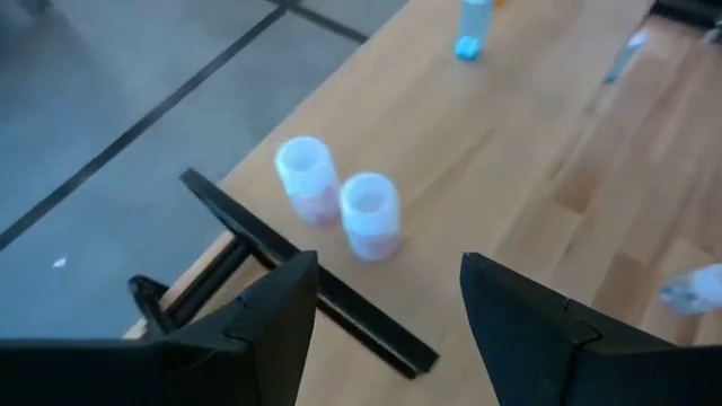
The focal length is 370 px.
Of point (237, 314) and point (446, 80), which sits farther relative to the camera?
point (446, 80)

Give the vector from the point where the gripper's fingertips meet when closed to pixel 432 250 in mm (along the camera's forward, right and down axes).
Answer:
(133, 36, 11)

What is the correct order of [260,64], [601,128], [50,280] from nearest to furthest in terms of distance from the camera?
[601,128] < [50,280] < [260,64]

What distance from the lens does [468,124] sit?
0.288 meters

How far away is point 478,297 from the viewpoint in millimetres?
93

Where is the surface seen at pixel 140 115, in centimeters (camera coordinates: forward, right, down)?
(168.5, -103.6, -42.0)

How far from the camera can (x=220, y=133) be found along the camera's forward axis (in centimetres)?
160.2

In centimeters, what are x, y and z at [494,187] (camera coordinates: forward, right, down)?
(26.1, 9.4, -1.3)

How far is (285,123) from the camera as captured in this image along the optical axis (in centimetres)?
29.9

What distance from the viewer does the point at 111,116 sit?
1.694 metres

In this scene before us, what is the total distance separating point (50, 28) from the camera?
6.633 feet

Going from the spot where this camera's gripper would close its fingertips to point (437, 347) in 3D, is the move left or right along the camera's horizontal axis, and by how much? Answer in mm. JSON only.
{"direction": "right", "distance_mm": 34}

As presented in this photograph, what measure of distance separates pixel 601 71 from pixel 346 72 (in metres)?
0.215

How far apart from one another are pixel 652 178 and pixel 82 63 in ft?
7.919

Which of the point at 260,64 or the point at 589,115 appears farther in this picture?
the point at 260,64

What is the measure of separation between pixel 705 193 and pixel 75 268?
1.773 meters

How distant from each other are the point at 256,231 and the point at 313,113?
0.123 m

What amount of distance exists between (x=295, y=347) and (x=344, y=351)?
0.976ft

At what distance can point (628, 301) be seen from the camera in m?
0.356

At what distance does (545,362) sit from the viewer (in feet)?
0.221

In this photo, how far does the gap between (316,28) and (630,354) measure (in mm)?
2046

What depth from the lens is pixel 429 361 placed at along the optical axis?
7.10 inches

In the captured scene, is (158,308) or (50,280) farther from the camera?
(50,280)

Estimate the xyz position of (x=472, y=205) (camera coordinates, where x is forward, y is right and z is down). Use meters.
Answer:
(0.256, 0.076, 0.000)

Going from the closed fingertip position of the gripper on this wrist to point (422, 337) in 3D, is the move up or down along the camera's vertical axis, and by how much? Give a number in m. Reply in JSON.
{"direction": "down", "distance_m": 0.060}

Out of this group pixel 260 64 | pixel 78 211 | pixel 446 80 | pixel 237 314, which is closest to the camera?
pixel 237 314

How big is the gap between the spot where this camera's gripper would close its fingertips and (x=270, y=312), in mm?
51
